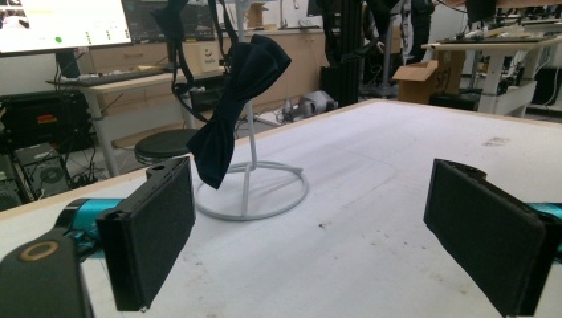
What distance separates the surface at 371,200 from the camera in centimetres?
30.8

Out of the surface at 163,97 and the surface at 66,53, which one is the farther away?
surface at 163,97

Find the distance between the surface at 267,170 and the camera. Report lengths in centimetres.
39.1

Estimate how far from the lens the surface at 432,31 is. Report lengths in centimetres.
345.5

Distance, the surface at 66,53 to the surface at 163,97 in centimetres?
89.7

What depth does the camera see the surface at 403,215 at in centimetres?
28.2

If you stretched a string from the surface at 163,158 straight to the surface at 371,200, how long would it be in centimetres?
96.1

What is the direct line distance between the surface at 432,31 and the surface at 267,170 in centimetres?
390.5

